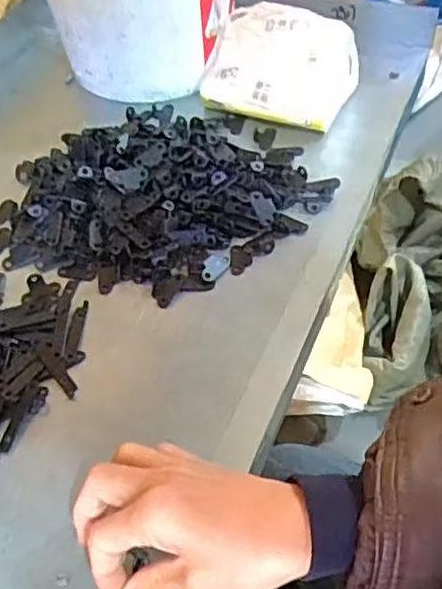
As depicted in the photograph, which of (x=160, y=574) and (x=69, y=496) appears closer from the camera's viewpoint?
(x=160, y=574)

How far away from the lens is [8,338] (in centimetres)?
45.8

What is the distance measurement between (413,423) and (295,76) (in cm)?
35.9

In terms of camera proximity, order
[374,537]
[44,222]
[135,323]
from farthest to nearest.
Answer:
[44,222] > [135,323] > [374,537]

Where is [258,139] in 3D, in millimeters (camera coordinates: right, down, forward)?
(34, -133, 600)

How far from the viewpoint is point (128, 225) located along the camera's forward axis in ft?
1.68

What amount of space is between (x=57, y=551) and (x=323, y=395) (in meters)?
0.91

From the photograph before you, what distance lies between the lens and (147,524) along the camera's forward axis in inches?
11.60

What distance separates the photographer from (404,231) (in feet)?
4.82

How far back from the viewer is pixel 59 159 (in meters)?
0.59

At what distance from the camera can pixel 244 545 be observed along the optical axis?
28.7 cm

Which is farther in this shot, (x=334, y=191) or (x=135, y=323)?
(x=334, y=191)

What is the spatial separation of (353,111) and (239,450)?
14.31 inches

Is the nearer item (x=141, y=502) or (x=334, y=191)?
(x=141, y=502)

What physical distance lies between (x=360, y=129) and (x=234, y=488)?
0.40 m

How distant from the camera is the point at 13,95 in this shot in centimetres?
69.3

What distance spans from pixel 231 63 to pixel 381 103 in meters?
0.14

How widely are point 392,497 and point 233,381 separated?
169mm

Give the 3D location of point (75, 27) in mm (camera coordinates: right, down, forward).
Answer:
(-125, -229, 615)

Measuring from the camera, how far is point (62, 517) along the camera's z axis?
377 mm

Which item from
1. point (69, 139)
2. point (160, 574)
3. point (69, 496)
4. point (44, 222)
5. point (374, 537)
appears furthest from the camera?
point (69, 139)

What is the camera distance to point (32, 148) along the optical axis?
0.62 meters

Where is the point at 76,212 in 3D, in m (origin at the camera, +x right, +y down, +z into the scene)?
(-0.110, -0.061, 0.529)
